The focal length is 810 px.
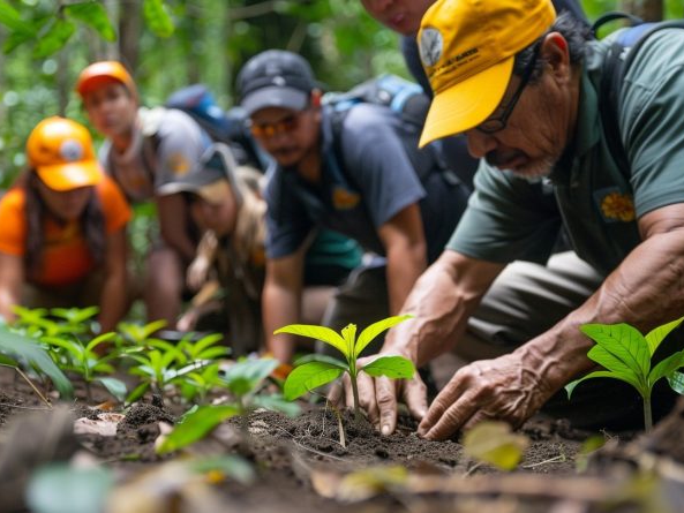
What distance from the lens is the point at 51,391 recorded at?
8.19 ft

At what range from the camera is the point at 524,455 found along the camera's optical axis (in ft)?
5.95

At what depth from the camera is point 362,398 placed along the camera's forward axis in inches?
88.7

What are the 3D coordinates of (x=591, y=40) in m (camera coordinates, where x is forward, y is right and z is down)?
(2.42, 0.74, -0.64)

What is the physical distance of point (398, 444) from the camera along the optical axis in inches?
74.2

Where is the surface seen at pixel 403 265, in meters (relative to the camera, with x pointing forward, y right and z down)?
(3.45, 0.26, 0.04)

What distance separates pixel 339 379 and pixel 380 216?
3.76 feet

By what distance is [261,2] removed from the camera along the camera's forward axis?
6.66 meters

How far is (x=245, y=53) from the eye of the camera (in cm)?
678

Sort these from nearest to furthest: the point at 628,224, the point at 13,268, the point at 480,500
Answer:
the point at 480,500 < the point at 628,224 < the point at 13,268

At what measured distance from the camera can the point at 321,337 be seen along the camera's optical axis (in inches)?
66.6

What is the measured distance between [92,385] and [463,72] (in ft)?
6.19

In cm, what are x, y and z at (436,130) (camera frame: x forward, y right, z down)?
(222, 26, -34)

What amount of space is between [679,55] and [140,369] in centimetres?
169

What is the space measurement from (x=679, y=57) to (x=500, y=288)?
4.34ft

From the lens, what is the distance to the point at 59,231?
14.8ft

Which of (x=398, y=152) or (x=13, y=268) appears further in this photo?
(x=13, y=268)

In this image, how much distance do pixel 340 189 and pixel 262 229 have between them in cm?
107

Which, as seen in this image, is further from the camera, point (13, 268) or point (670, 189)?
point (13, 268)

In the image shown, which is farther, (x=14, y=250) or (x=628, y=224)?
(x=14, y=250)

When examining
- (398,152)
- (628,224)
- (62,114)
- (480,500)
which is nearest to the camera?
(480,500)

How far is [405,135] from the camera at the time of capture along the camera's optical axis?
370cm

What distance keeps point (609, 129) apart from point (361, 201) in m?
1.54
